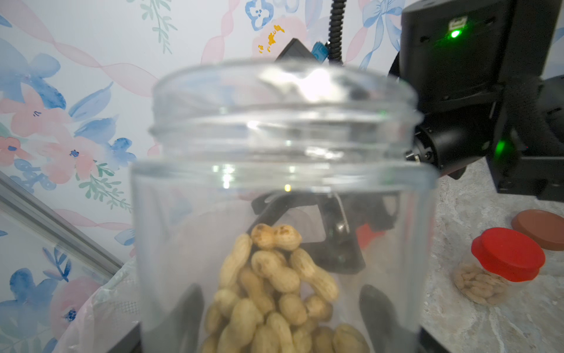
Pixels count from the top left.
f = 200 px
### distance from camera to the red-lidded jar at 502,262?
28.0 cm.

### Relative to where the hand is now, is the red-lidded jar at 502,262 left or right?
Right.

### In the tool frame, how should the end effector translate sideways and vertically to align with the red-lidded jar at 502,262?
31.9 cm to the right; 13.7 cm down.

